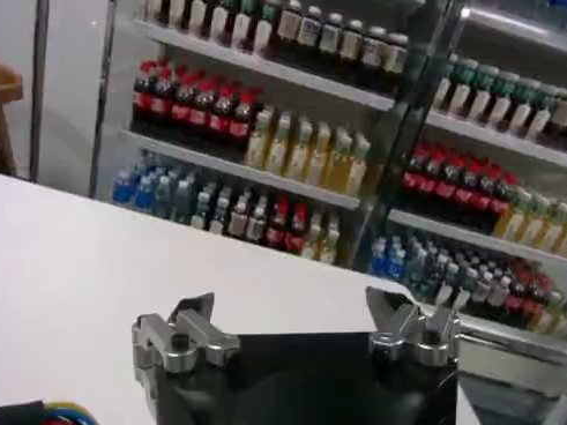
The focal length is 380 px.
Along the camera's viewing axis, the surface at (x=506, y=95) is 1.29 meters out.
As the crow flies, the surface at (x=441, y=40) to the surface at (x=131, y=155) is 1.17 meters.
The camera's distance to the surface at (x=441, y=40) comes out to 1.11 meters.
The surface at (x=383, y=19) lies at roughly 1.46 meters from the camera.
